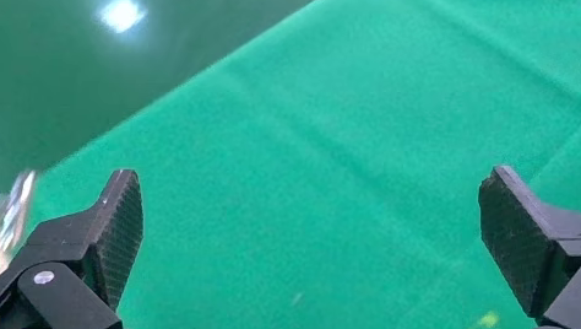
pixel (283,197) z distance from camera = 21 in.
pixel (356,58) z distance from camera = 25 in.
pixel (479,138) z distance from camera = 23 in.
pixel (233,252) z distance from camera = 20 in.
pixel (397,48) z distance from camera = 25 in.
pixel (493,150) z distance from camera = 23 in.
